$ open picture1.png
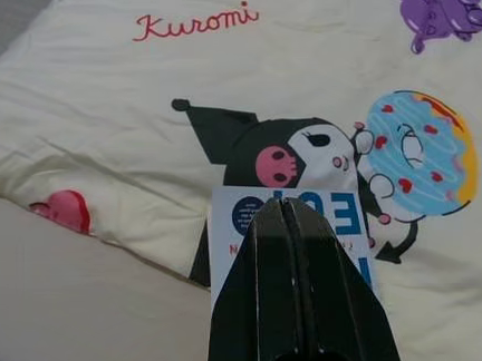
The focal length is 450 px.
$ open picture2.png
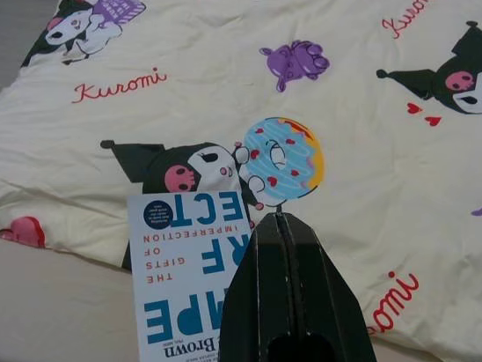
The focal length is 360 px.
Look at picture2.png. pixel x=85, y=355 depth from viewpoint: 0.397 meters.
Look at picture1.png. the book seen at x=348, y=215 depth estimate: 0.411 meters.
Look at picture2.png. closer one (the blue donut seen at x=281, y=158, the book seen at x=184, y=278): The book.
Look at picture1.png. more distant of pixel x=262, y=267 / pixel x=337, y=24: Pixel x=337, y=24.
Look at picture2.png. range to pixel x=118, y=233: 0.454 meters.
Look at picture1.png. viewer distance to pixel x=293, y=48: 0.497 meters.
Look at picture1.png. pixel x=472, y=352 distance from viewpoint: 0.366 meters.
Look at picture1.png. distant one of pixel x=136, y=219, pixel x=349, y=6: Pixel x=349, y=6.
